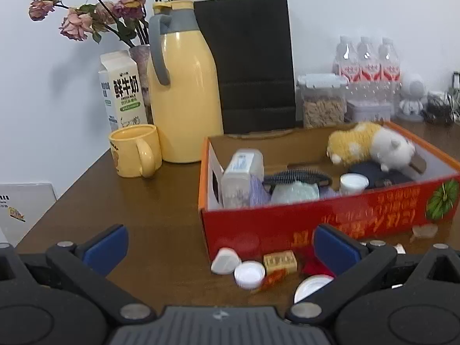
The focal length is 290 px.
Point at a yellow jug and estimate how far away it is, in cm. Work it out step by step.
Location: (184, 88)
Edge pixels: (148, 86), (217, 76)
Size in pixels = √((217 - 148)² + (86 - 76)²) = 70 px
Real size ≈ 13.3 cm
Depth = focal length · real size / size in pixels = 290 · 13.3 / 70 = 55.1 cm
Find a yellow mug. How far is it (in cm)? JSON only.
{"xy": [136, 148], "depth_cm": 49.8}
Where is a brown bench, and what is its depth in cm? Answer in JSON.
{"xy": [153, 206], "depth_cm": 42.3}
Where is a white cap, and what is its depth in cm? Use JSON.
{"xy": [250, 274], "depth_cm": 26.4}
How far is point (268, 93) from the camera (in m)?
0.646
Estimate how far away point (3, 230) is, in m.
1.020
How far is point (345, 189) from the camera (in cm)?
36.4
